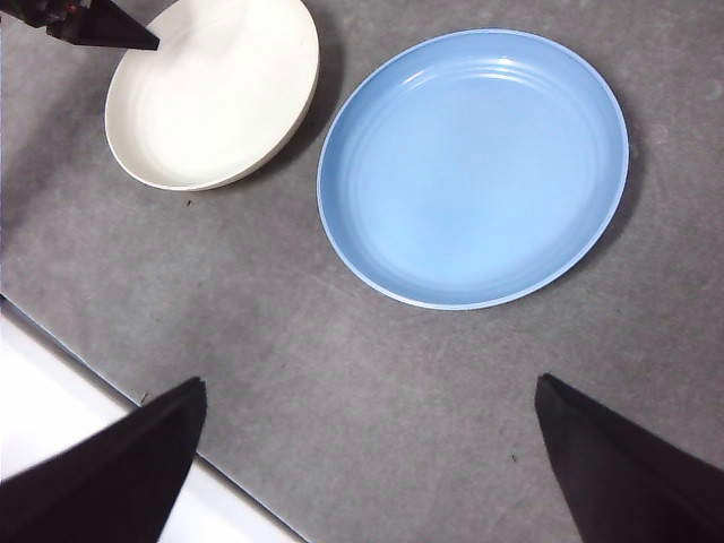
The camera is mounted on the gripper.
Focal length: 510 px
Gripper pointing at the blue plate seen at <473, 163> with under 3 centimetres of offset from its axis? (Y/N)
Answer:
N
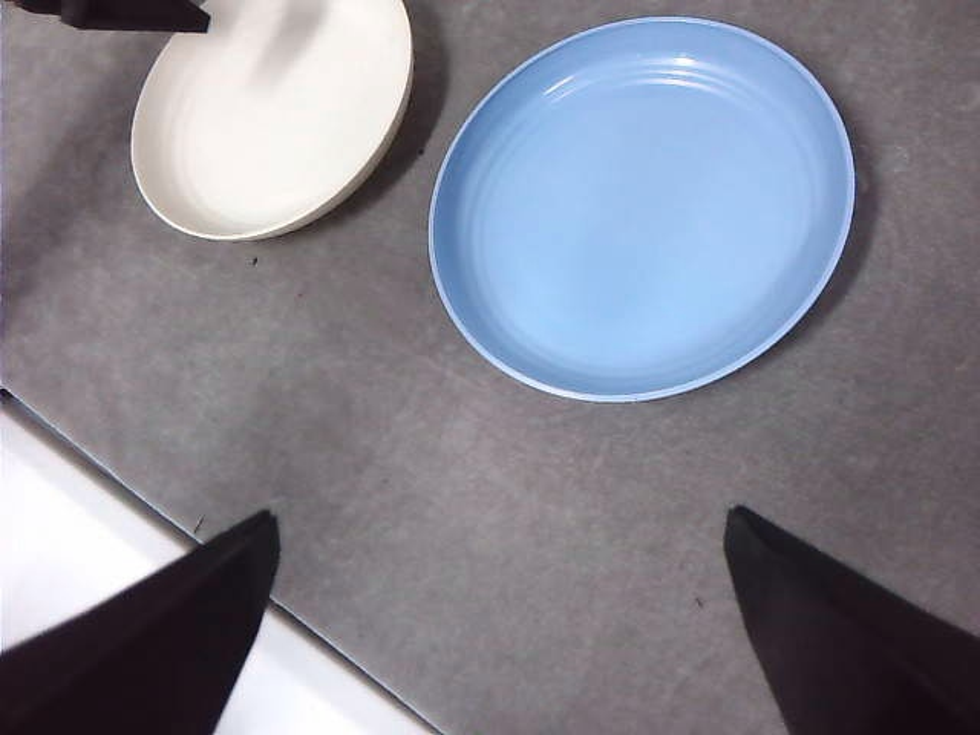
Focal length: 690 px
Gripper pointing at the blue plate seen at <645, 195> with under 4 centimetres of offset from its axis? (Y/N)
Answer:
N
